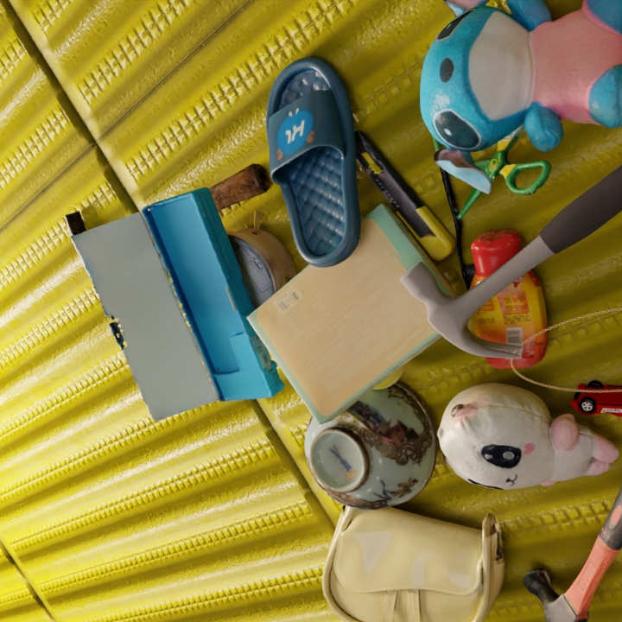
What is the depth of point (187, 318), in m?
0.878
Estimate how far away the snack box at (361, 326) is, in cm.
82.3
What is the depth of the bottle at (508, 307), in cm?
77.8
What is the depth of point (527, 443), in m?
0.759
